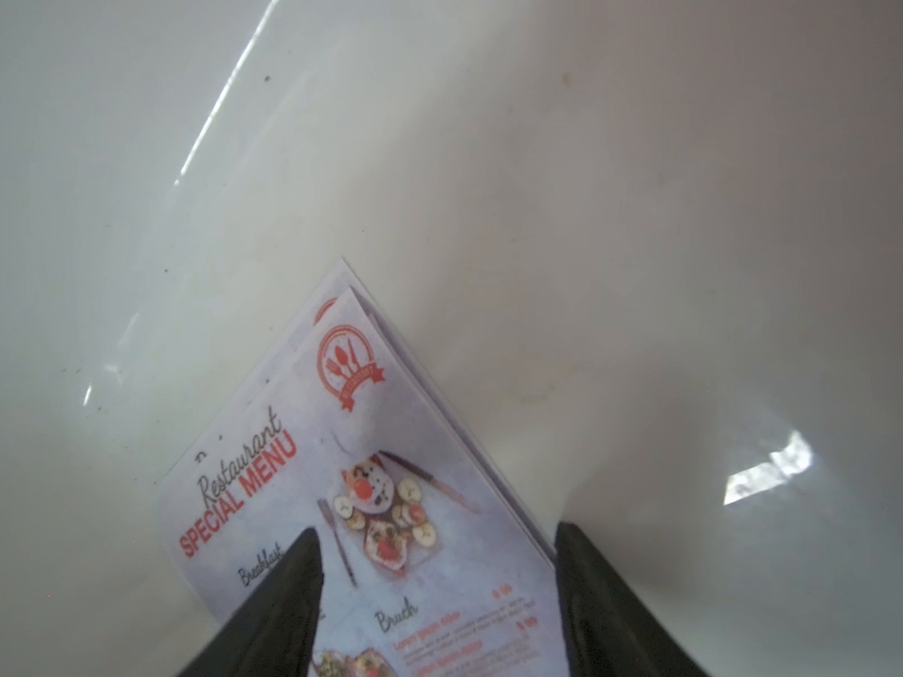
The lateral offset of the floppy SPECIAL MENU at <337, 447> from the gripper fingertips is 3.4 cm left.
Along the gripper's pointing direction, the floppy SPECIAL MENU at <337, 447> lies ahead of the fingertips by 2.9 cm.
